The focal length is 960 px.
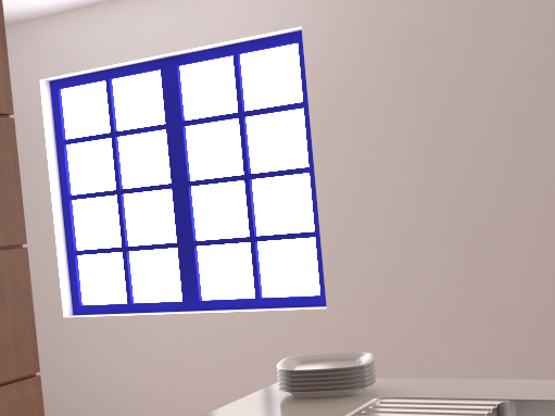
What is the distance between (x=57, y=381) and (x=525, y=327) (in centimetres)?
279

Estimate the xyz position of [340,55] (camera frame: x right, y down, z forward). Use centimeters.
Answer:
(30, -75, 485)

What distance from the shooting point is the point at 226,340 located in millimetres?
5197

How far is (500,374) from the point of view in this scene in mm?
4568

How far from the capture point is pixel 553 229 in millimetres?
4443

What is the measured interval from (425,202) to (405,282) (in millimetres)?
401

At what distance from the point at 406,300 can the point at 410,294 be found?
3 centimetres

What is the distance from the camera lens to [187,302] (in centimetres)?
541

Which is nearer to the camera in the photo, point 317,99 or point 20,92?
point 317,99

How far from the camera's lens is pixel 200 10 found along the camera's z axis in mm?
5187

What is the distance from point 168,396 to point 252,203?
3.94 ft

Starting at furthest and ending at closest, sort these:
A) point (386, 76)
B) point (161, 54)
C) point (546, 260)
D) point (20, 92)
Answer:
point (20, 92), point (161, 54), point (386, 76), point (546, 260)

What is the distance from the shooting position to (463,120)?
4599mm

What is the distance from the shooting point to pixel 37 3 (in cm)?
530

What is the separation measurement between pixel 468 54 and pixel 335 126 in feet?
2.37

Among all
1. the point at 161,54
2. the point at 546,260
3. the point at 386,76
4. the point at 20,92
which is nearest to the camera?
the point at 546,260

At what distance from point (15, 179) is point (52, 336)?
302cm

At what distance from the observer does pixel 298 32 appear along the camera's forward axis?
5048 millimetres

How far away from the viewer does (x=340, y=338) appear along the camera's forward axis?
16.1 feet

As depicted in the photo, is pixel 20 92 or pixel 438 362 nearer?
pixel 438 362

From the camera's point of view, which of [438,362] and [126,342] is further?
[126,342]

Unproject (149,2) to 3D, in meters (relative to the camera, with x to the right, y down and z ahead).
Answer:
(-0.71, -1.13, 5.33)

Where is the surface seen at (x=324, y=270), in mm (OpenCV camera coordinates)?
(234, 321, 4933)
